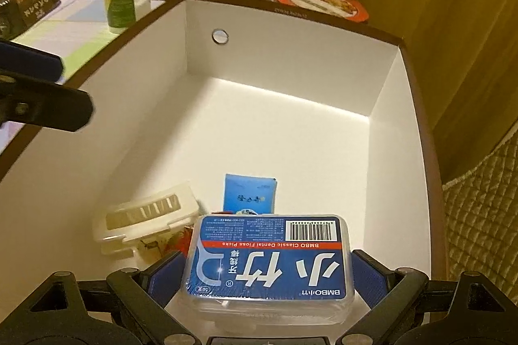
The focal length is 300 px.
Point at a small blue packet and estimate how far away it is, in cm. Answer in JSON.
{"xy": [249, 193], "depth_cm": 26.6}
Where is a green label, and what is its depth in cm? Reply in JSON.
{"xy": [124, 0], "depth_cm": 38.1}
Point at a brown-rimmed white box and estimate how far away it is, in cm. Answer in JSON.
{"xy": [402, 95], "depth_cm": 24.2}
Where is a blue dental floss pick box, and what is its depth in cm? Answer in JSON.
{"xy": [268, 258], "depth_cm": 12.9}
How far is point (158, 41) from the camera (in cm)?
26.6
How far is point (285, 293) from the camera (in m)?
0.118
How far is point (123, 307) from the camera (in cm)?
7.0
